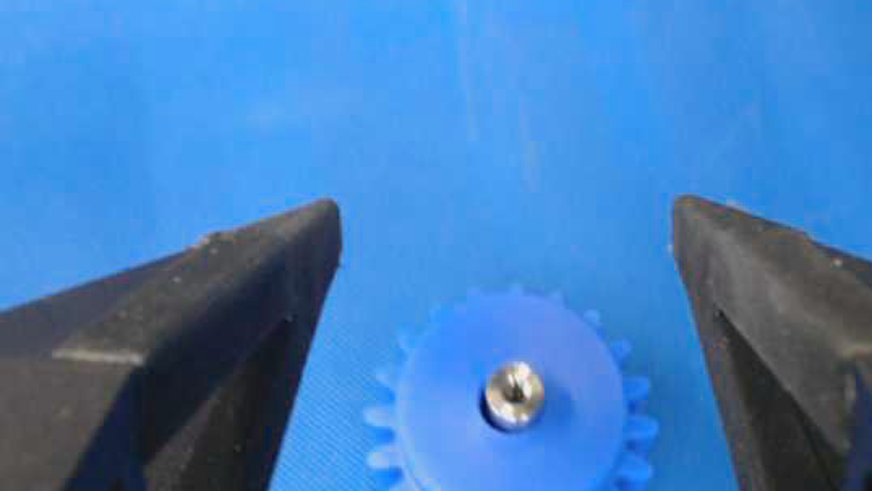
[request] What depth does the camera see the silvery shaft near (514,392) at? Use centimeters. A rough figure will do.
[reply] 21
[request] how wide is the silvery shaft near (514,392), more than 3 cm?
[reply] No.
